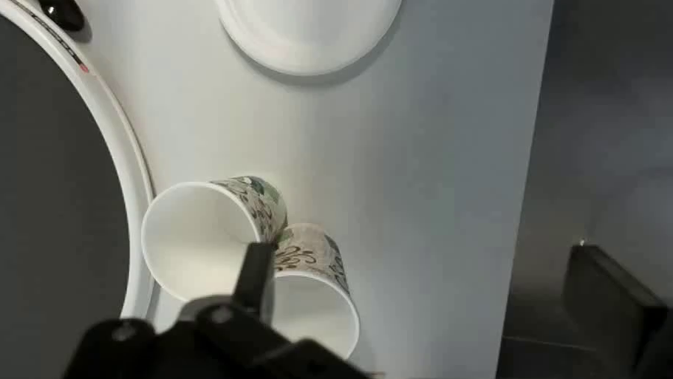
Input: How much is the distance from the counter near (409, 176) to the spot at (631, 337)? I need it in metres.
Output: They're about 0.325 m apart.
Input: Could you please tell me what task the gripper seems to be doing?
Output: Grasping or handling a cup
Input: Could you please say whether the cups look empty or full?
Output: They look empty
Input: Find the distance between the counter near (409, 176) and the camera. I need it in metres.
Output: The depth is 0.451 m.
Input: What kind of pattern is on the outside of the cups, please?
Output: A leafy, swirling plant-like design
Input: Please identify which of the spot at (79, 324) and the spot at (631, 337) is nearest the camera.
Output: It looks like the spot at (631, 337) is nearer.
